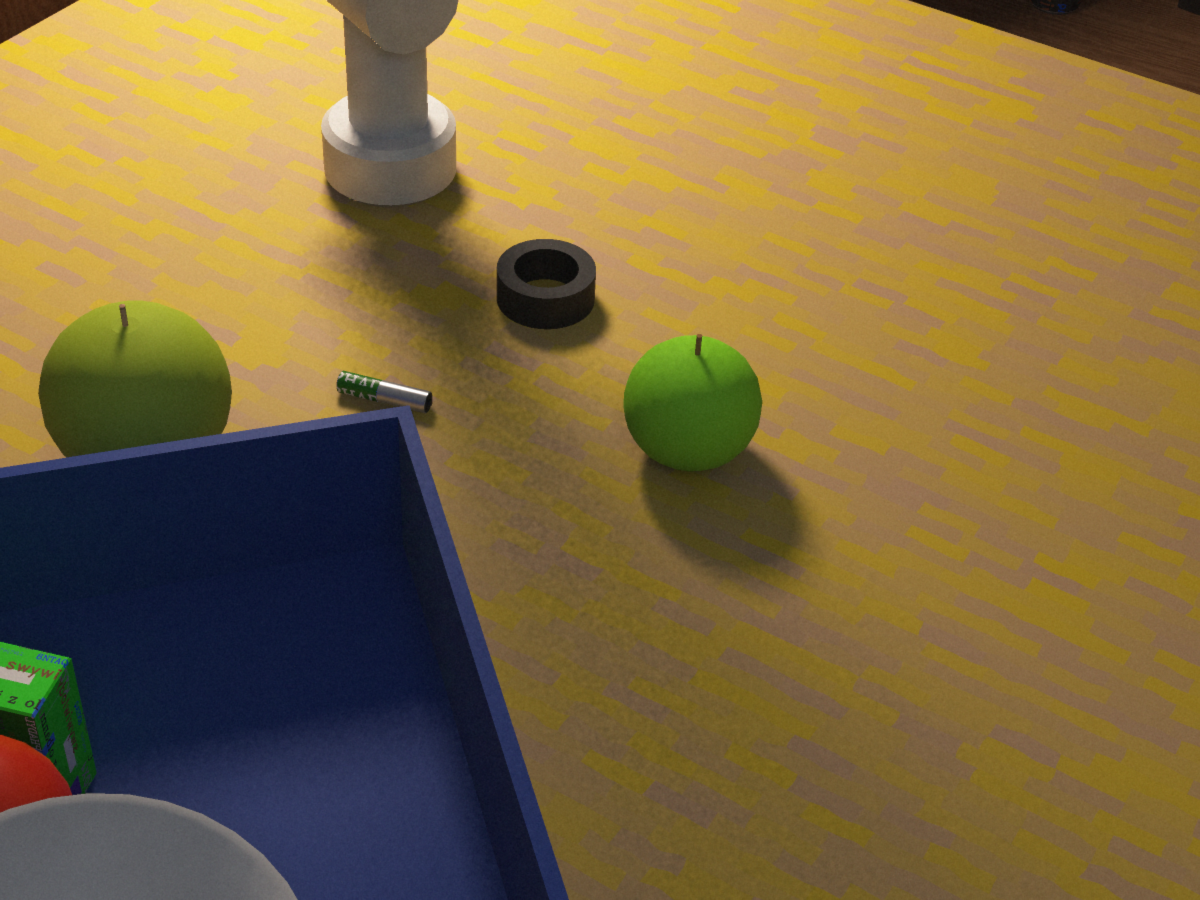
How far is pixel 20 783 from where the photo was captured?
604 mm

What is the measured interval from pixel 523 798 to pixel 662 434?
9.40 inches

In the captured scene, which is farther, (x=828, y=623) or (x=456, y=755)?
(x=828, y=623)

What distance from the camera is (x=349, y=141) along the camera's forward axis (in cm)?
96.5

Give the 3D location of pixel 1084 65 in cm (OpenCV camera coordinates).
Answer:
(29.2, -23.2, 112.4)

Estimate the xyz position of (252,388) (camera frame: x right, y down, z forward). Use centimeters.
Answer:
(-16.2, -2.9, 87.1)

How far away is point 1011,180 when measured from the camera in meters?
1.028

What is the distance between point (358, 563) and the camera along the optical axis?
30.92 inches

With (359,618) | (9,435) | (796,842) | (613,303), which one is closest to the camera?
(796,842)

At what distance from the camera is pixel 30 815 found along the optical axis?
59.4 centimetres

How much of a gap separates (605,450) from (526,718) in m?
0.161

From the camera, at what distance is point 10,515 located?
0.724 m

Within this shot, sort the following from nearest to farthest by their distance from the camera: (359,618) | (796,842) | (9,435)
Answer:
(796,842) < (359,618) < (9,435)

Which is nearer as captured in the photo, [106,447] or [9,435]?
[106,447]

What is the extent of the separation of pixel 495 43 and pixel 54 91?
0.840ft

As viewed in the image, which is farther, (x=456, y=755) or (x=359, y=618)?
(x=359, y=618)

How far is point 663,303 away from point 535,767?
298mm

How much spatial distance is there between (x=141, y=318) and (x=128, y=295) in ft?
0.454

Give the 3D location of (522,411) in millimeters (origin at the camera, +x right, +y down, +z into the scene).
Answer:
(-36, -18, 867)

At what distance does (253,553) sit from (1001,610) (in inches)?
12.36

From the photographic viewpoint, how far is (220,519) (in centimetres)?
75.6

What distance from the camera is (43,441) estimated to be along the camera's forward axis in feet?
2.748

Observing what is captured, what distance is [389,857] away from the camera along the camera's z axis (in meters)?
0.676
